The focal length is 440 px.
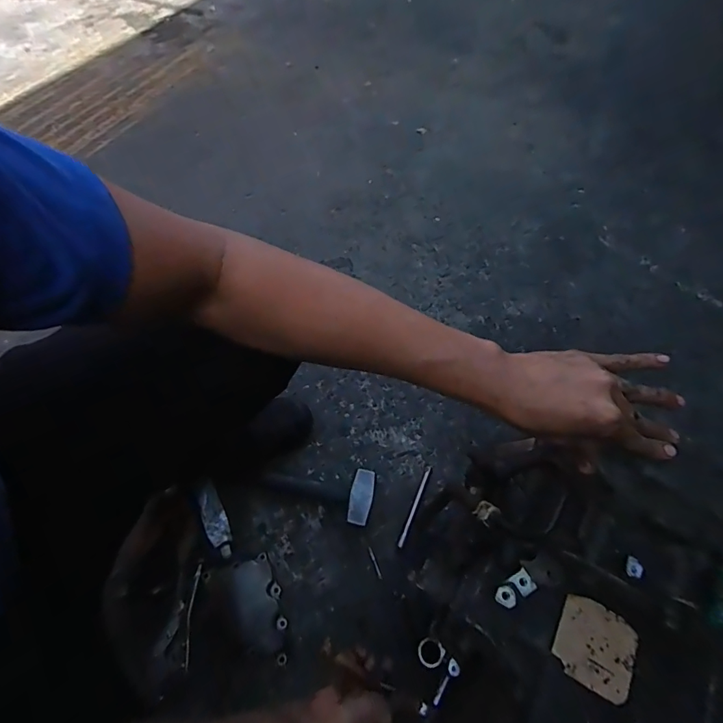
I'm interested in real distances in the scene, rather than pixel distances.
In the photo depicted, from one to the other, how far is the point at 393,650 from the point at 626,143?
149.0 centimetres

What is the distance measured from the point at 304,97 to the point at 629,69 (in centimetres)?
120.2

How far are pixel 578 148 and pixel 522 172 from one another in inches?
9.33

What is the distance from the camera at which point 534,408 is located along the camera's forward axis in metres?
0.353

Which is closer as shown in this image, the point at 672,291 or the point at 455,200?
the point at 672,291

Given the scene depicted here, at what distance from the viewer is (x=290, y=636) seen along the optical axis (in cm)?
65.5

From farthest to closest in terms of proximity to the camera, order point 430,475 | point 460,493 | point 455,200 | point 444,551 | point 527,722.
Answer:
1. point 455,200
2. point 430,475
3. point 444,551
4. point 460,493
5. point 527,722

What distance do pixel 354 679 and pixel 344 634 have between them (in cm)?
12.8

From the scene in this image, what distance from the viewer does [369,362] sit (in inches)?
13.95

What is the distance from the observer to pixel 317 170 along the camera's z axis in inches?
47.80

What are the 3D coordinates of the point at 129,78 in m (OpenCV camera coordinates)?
(-0.759, -0.928, 1.420)

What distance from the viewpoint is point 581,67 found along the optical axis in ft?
5.224

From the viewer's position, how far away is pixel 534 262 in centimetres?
106.8

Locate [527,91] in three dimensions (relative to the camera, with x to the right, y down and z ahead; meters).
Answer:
(0.570, -0.924, 1.476)

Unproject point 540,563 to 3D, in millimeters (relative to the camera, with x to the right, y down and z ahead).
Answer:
(163, 184, 404)

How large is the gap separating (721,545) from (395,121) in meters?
1.356

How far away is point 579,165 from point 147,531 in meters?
1.403

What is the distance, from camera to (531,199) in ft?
3.864

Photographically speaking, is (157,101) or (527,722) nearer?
(527,722)

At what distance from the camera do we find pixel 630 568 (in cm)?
37.3

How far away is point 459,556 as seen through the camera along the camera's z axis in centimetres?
55.7

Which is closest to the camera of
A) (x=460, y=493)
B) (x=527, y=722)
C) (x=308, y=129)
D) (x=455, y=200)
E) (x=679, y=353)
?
(x=527, y=722)
